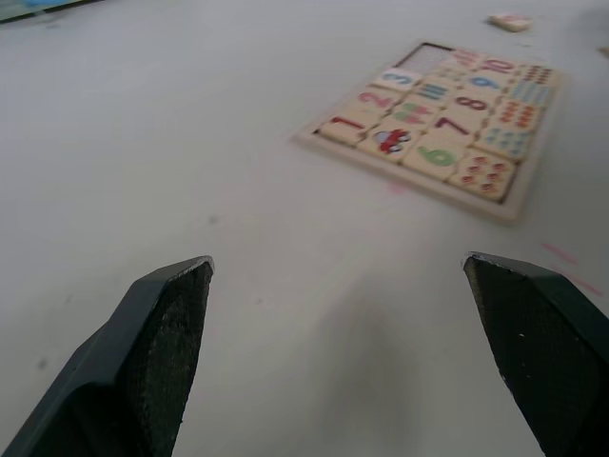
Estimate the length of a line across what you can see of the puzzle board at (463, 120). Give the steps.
True span: about 12.5 cm
Endpoints: (363, 83), (542, 150)
Span in the image = sqrt((542 - 363)^2 + (150 - 83)^2) = 191 px
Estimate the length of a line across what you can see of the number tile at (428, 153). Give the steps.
True span: about 2.6 cm
Endpoints: (412, 147), (455, 164)
Span in the image = sqrt((455 - 412)^2 + (164 - 147)^2) = 46 px
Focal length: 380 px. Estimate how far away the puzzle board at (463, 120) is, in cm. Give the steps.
Distance from the camera = focal length * true span / span in the image = 380 * 12.5 / 191 = 24.9 cm
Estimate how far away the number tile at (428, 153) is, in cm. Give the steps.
Distance from the camera = focal length * true span / span in the image = 380 * 2.6 / 46 = 21.5 cm
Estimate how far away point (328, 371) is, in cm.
12.8
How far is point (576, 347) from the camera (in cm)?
6.2
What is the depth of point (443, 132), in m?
0.23
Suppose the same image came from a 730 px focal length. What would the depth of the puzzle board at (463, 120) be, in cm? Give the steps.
Distance from the camera = focal length * true span / span in the image = 730 * 12.5 / 191 = 47.8 cm
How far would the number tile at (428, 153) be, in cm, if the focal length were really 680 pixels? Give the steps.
Distance from the camera = focal length * true span / span in the image = 680 * 2.6 / 46 = 38.4 cm
